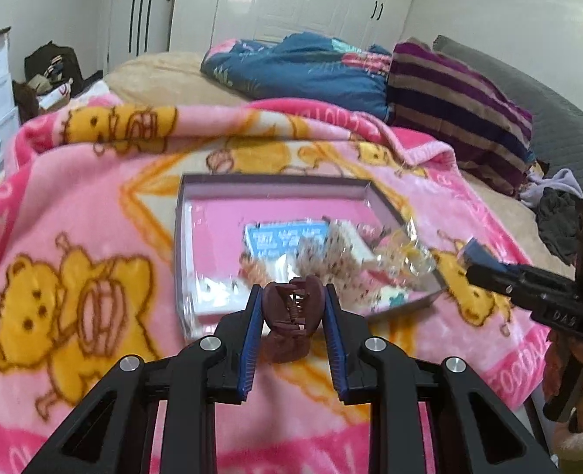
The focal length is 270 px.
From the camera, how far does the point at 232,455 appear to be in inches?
6.15

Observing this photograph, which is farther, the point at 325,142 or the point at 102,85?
the point at 102,85

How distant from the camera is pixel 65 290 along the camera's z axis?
20.7 cm

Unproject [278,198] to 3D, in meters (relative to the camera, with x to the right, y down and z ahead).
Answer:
(-0.019, -0.056, 0.393)

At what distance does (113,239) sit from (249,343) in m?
0.275

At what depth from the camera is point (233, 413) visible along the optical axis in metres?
0.184

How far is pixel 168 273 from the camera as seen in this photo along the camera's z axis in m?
0.266

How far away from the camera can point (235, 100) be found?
2.338 feet

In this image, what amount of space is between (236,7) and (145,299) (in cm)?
261.6

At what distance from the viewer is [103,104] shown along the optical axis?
42.1 cm

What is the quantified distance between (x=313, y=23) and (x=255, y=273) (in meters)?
2.722

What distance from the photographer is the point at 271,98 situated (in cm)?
66.3

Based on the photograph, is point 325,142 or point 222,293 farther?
point 325,142

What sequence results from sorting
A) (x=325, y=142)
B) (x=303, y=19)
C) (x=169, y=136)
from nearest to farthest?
(x=169, y=136) → (x=325, y=142) → (x=303, y=19)

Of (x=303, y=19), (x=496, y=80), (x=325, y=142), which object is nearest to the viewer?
(x=325, y=142)

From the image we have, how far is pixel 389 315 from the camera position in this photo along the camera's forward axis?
0.899 ft

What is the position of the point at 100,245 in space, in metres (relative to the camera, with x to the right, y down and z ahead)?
(-0.226, 0.011, 0.259)

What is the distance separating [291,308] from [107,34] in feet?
11.472

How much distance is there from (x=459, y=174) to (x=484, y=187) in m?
0.139

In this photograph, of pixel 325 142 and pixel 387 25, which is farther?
pixel 387 25

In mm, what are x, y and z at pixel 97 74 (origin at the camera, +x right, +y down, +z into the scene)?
(-2225, -1829, 2029)

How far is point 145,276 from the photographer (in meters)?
0.254

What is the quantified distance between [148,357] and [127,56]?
3.342 metres
